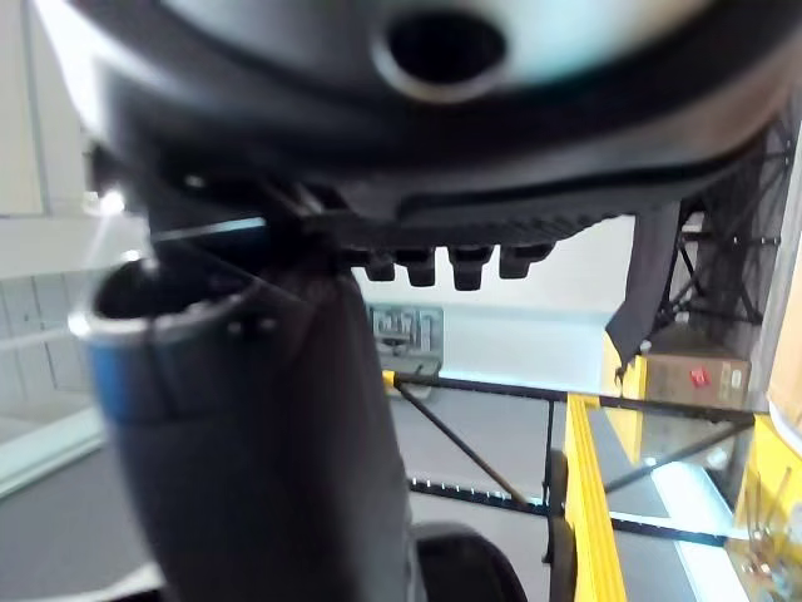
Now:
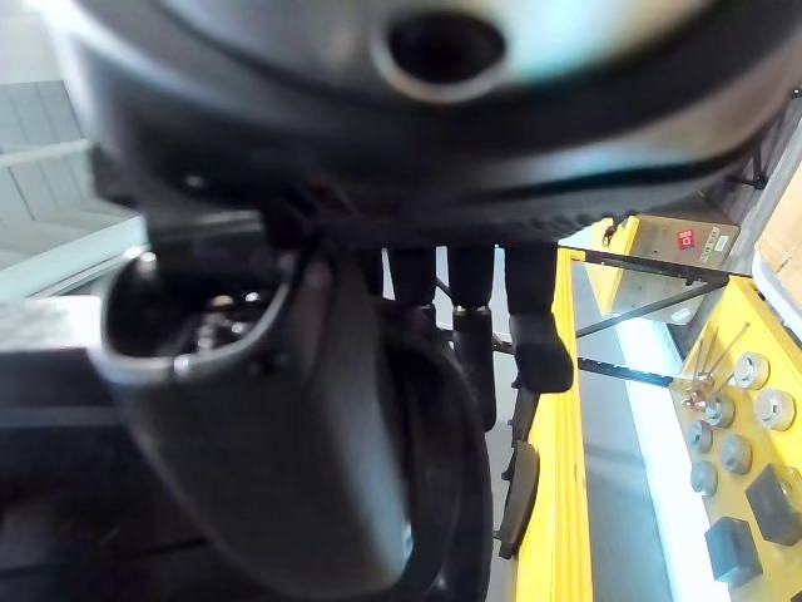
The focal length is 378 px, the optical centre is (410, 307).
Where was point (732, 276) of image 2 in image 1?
[757, 415]
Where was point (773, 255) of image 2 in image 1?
[788, 407]
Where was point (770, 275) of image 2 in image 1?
[790, 425]
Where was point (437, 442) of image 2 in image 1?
out of view
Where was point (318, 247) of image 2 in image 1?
on the gripper
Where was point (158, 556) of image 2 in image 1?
out of view
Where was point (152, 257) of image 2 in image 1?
on the gripper
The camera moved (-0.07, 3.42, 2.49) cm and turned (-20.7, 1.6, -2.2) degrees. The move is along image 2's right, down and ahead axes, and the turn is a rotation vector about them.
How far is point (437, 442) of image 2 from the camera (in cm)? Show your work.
Same point in image 1: out of view, so can't triangulate
Depth ≈ 8.6 cm
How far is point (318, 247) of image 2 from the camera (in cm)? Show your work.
Same point in image 1: it moves with the camera, so can't triangulate
Depth ≈ 6.1 cm
